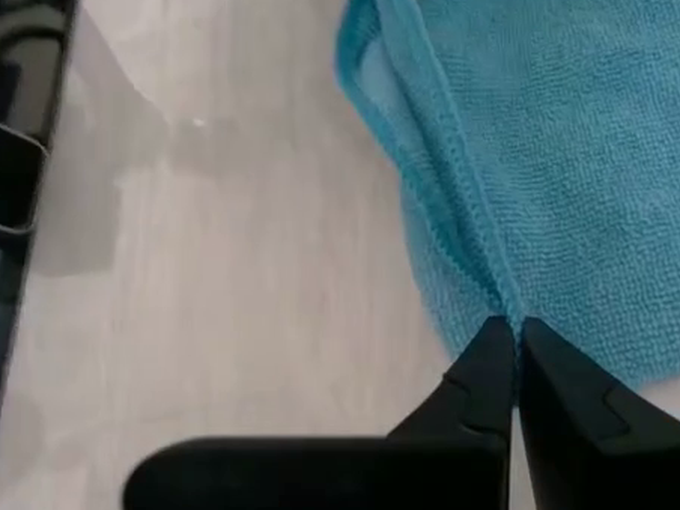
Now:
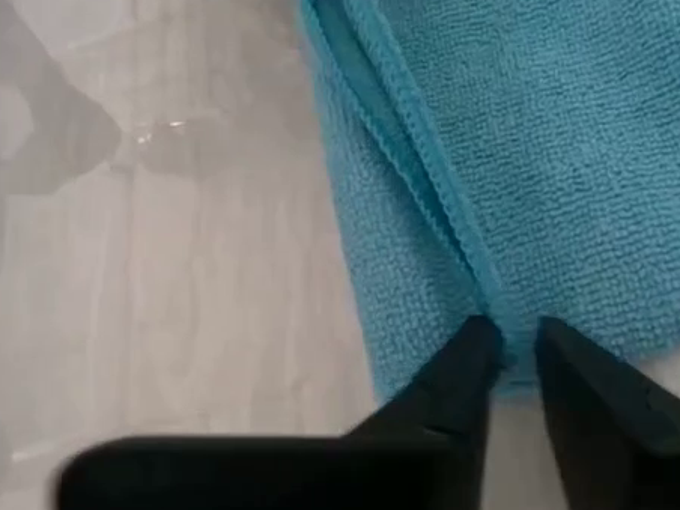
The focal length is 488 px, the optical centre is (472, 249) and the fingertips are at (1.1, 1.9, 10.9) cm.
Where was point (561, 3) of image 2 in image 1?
[634, 70]
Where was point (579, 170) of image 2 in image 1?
[659, 209]
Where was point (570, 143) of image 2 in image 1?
[648, 188]
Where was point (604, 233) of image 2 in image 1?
out of view
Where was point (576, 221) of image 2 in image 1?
[658, 250]
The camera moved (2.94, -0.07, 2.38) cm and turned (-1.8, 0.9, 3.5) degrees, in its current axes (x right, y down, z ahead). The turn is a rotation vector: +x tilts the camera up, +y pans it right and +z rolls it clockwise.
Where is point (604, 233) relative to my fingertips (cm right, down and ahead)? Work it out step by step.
Match in image 1: out of view, so can't triangulate
Estimated depth ≈ 11.3 cm
Right of the camera = (x - centre x) * depth / focal length = (604 - 472) * 11.3 / 488 = 3.1 cm
Down from the camera = (y - centre y) * depth / focal length = (233 - 249) * 11.3 / 488 = -0.4 cm
From the fingertips = (right, down, depth) - fingertips = (3.1, -0.4, 11.3) - (1.1, 1.9, 10.9) = (2.0, -2.3, 0.4) cm
Between the fingers? no
